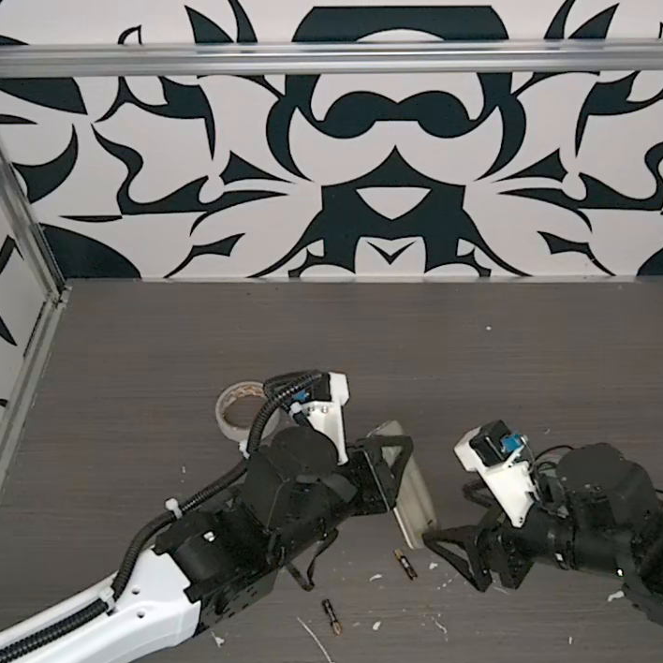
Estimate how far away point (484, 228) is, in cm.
119.3
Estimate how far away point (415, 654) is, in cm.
84.6
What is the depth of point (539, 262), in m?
1.251
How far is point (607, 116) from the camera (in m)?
1.041
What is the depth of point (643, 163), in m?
1.106
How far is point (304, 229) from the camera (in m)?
1.191
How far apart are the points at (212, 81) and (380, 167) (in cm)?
28.0
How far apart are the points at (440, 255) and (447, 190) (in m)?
0.129
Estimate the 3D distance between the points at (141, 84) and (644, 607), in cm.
88.8
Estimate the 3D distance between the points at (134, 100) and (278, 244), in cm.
32.3
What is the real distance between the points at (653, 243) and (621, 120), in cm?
25.4
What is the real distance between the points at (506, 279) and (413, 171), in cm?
28.3
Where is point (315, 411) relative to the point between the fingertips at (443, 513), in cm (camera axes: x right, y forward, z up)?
-13.0, -6.0, 11.1
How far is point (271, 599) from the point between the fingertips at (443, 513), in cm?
22.3
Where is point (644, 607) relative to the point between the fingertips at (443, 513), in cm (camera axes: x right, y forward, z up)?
13.7, -18.3, -3.2
